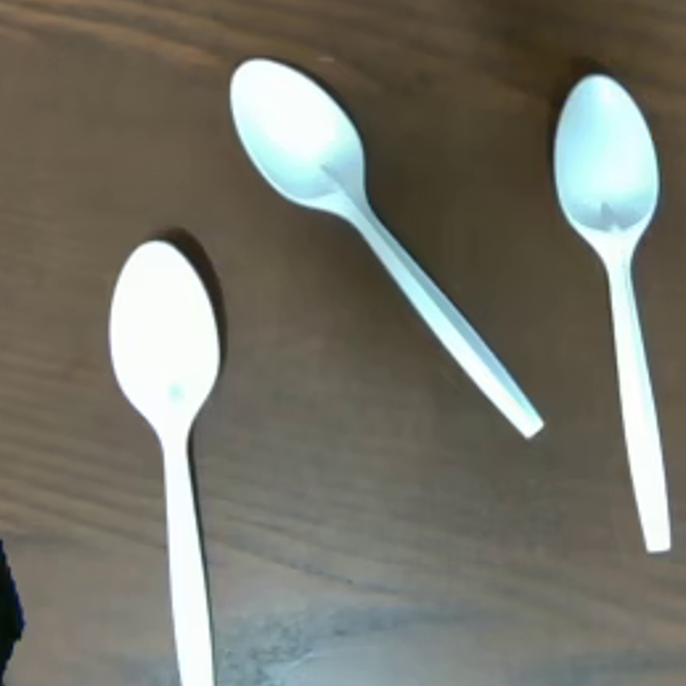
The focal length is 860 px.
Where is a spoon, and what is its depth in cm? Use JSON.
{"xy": [605, 149], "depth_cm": 31.2}
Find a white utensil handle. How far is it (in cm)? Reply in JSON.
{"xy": [441, 316], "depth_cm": 31.1}
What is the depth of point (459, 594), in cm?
29.5
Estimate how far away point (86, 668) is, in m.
0.292
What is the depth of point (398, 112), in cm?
32.9
